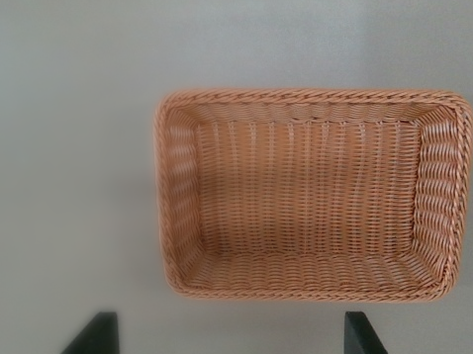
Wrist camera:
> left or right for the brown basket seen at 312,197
From what I can see, right.
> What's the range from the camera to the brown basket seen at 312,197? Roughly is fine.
Around 19 inches.
